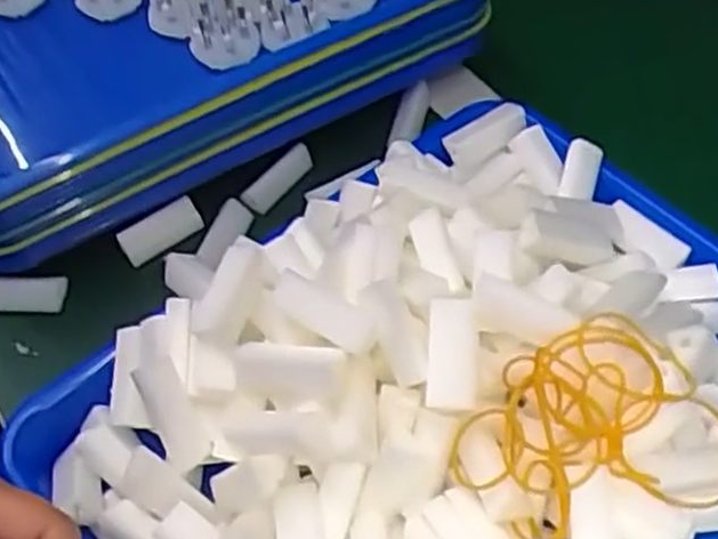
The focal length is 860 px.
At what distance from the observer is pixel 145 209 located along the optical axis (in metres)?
0.46

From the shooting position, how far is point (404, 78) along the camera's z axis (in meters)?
0.51

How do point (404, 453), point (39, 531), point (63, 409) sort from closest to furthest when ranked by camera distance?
point (39, 531), point (404, 453), point (63, 409)

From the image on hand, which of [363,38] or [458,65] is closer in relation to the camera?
[363,38]

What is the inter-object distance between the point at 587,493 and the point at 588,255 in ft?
0.43

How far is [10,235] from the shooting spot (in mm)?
426

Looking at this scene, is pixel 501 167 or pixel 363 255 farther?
pixel 501 167

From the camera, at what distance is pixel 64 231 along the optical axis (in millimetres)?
443

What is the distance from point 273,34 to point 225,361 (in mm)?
204

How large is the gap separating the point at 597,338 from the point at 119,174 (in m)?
0.24

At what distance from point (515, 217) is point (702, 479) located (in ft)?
0.47

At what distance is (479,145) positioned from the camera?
1.543 ft

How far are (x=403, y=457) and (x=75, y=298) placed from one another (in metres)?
0.22

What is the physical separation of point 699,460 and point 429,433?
0.10m

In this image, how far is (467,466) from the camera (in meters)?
0.36

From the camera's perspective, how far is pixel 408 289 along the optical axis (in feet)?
1.22

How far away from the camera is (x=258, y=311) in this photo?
38.4cm

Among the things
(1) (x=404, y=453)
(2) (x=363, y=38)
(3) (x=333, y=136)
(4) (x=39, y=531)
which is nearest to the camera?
(4) (x=39, y=531)

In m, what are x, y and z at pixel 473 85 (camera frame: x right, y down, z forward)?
(0.072, -0.116, 0.545)

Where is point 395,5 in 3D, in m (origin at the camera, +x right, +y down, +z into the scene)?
(0.020, -0.144, 0.471)

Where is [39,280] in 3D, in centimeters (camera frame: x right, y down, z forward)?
(-17.1, 0.6, 45.7)

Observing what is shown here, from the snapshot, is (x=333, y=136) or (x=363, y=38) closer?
(x=363, y=38)

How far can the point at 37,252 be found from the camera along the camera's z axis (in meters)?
0.45
